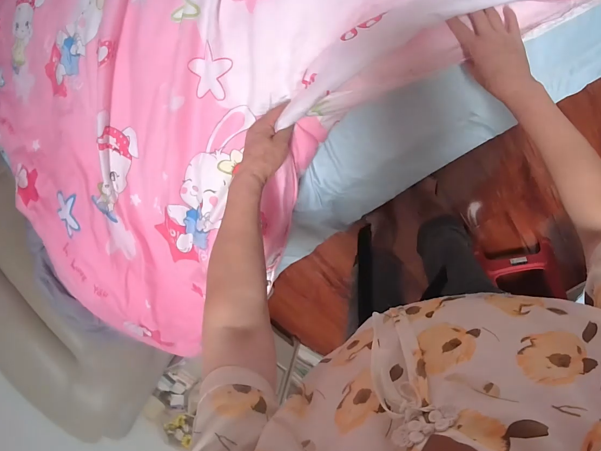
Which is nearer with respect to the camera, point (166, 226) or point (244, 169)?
point (244, 169)

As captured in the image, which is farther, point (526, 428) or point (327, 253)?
point (327, 253)

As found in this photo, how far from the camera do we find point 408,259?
108.5 centimetres

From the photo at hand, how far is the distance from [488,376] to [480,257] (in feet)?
3.235

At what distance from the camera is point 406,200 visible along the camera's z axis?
40.78 inches

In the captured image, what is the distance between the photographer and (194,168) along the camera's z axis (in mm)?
624

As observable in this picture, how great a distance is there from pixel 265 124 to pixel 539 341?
431mm

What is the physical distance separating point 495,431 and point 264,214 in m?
0.475

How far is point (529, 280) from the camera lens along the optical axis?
1.021 metres

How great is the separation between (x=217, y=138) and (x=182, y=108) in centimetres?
8.7

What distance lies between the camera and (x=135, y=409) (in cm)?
112.1

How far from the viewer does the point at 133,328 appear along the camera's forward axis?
2.803 ft

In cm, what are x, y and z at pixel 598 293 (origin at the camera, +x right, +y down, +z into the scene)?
(26.5, 6.2, 20.6)

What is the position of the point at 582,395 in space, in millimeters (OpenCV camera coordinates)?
(187, 121, 145)

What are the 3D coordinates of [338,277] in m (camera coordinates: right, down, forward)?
(0.148, 0.205, 1.308)

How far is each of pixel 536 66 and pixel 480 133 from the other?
18.2 cm

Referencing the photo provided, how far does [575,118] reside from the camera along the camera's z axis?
77.1 cm

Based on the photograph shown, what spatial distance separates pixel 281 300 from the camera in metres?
1.452

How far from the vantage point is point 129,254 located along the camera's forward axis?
2.491 feet

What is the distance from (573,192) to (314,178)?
1.451 ft

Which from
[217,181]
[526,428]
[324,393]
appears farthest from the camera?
[217,181]

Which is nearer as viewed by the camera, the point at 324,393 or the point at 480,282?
the point at 324,393

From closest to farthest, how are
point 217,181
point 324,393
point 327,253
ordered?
point 324,393, point 217,181, point 327,253
